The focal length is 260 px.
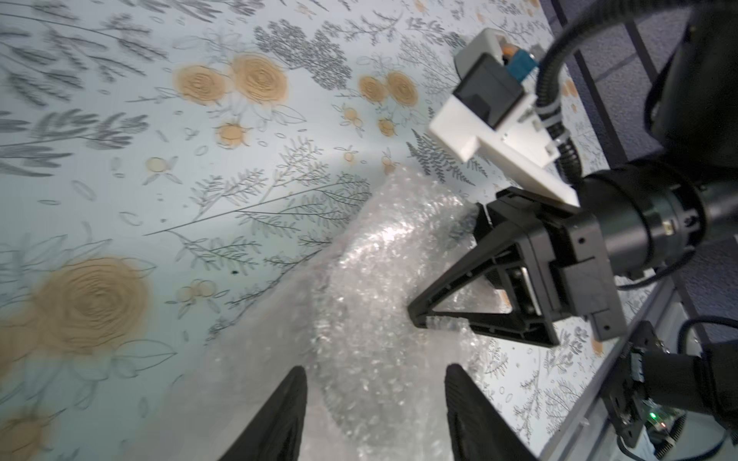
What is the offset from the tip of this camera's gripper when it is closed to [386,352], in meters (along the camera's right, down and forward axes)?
(0.007, 0.014, 0.049)

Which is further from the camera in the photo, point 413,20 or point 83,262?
point 413,20

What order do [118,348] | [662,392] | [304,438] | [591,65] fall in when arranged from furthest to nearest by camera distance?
[591,65]
[662,392]
[304,438]
[118,348]

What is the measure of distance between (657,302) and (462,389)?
63.6cm

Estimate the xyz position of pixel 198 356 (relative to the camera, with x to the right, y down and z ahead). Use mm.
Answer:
(-97, 66, 144)

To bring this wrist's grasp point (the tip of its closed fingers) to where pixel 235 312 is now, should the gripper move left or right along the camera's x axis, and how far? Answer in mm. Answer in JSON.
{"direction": "left", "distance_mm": 84}

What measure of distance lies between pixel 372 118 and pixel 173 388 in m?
0.234

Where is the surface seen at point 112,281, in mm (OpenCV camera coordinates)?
(-136, 26, 135)

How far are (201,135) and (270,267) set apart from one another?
94 mm

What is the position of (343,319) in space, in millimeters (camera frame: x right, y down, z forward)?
(-15, 45, 137)

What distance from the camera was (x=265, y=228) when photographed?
0.178 meters

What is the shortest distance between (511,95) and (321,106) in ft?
0.495

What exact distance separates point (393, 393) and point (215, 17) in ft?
0.896

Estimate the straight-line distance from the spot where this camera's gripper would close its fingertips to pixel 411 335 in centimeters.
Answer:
6.4

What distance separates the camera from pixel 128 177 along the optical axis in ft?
0.487

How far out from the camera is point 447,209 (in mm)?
164

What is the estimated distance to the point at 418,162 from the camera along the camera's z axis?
0.867 ft

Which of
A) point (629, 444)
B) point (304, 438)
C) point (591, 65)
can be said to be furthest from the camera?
point (591, 65)

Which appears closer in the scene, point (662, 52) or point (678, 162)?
point (678, 162)

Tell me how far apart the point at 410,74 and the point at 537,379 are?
1.108 ft

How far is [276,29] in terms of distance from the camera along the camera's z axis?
220 millimetres

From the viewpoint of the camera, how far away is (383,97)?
0.262 m

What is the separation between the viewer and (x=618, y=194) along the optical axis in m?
0.139

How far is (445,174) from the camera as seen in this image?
27.9 cm

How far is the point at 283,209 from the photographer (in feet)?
0.613

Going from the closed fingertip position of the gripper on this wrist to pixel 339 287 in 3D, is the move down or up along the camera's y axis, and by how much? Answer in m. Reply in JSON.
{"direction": "up", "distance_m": 0.022}

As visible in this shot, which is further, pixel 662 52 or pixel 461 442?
pixel 662 52
